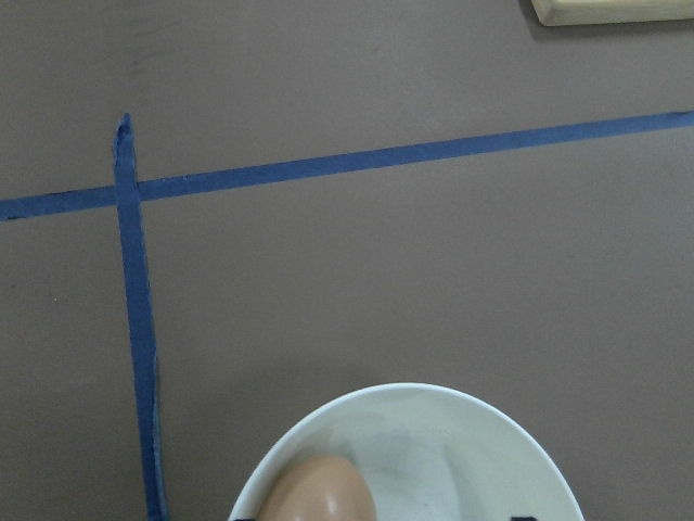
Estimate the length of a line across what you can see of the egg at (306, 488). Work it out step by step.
Actual size ≈ 3.4 cm
Opposite edges: (272, 488), (368, 488)
Apparent size = 368 - 272 = 96 px
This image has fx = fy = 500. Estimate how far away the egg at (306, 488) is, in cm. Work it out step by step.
Distance from the camera = focal length · actual size / apparent size = 500 · 3.4 / 96 = 17.7 cm
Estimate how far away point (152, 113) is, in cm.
24.5
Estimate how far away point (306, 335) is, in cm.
22.2
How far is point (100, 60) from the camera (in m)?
0.250
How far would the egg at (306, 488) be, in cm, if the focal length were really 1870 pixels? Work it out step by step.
Distance from the camera = focal length · actual size / apparent size = 1870 · 3.4 / 96 = 66.2 cm
